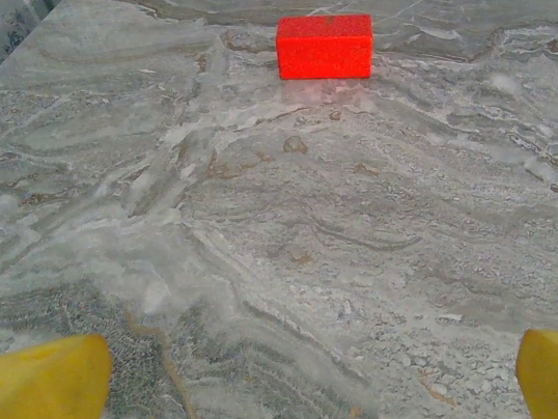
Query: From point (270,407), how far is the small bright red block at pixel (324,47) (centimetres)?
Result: 20.4
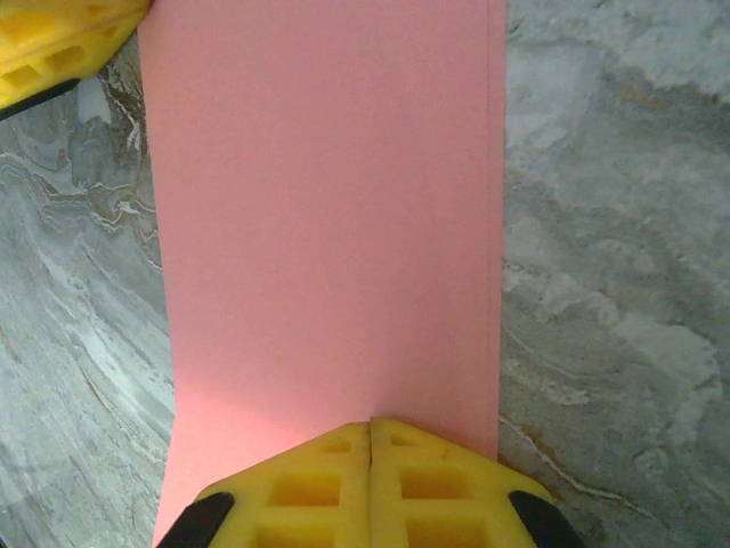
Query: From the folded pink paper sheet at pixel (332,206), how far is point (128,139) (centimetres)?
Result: 8.0
